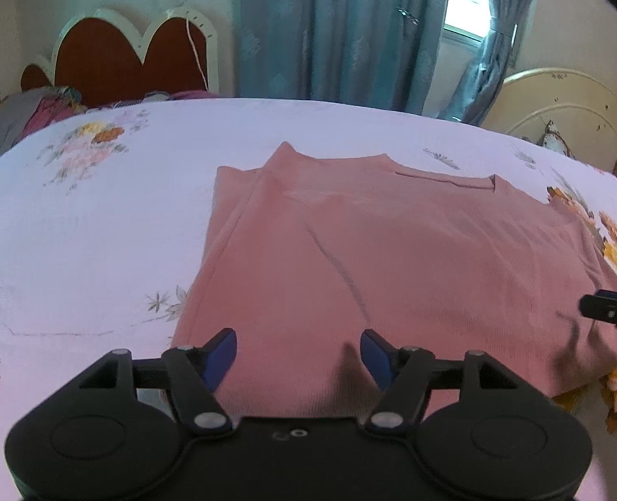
1. Find the distance between the surface at 480,61 and the camera. [meters] Roughly is fine. Answer in JSON.
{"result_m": 0.98}
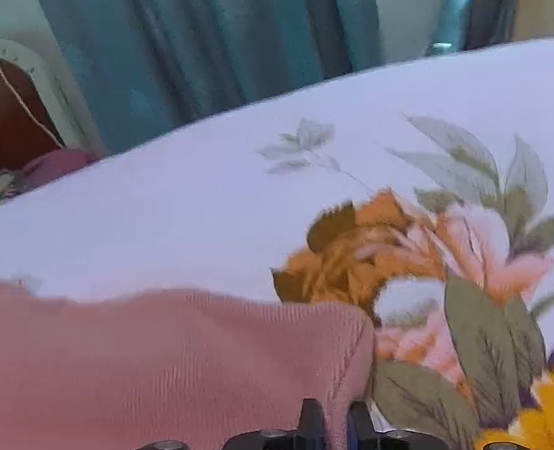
2. Find the distance between the surface at 3,43 and the camera. [meters] Roughly is fine. Answer in JSON.
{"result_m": 1.19}
